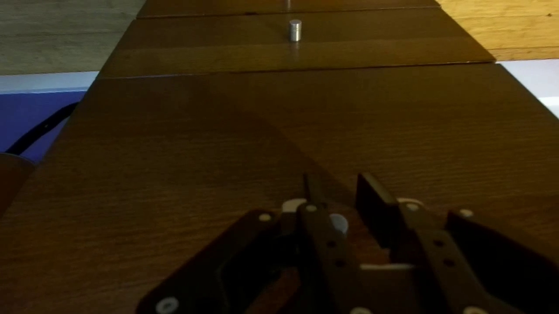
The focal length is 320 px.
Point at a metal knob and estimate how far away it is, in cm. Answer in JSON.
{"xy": [295, 31], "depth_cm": 31.1}
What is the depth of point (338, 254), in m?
0.09
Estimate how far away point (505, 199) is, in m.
0.18
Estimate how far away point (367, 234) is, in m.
0.16
